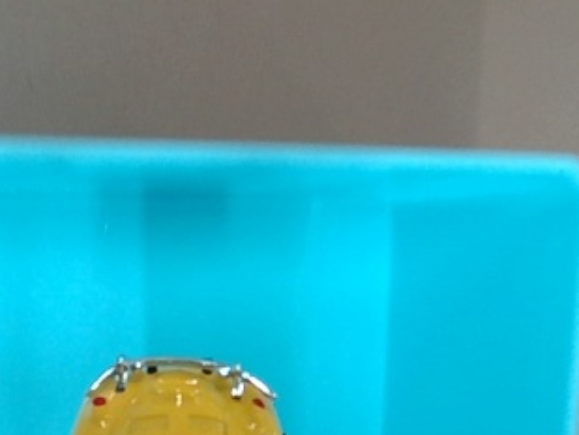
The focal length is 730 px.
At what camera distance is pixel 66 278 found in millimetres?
255

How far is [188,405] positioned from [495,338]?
5.78 inches

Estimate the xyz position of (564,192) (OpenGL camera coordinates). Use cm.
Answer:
(8.3, 0.7, -23.0)

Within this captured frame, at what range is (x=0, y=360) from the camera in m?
0.25

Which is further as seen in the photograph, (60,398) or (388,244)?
(388,244)

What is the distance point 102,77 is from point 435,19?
5.65 inches

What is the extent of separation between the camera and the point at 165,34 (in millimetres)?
273

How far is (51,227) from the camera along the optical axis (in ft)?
0.83

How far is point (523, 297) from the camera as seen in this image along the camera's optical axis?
0.825ft

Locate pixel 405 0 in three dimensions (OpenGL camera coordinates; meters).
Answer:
(0.046, 0.087, -0.315)

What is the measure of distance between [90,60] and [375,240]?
0.13 metres

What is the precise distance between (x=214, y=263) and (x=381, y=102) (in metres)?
0.10

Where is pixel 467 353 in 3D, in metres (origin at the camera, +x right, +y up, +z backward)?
(0.066, -0.051, -0.274)

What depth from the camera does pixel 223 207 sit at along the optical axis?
0.28 m

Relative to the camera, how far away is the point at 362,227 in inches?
12.01

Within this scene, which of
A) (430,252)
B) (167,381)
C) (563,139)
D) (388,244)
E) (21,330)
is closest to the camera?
(167,381)

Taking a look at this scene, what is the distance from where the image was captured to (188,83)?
27.6cm

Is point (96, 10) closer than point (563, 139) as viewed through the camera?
Yes

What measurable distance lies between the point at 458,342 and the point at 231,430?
151 millimetres

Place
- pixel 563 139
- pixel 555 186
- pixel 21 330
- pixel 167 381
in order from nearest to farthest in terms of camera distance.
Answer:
pixel 167 381, pixel 555 186, pixel 21 330, pixel 563 139

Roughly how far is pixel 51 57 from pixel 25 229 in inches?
2.40

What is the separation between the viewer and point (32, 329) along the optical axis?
251 mm

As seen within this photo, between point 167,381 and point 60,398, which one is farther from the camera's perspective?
point 60,398
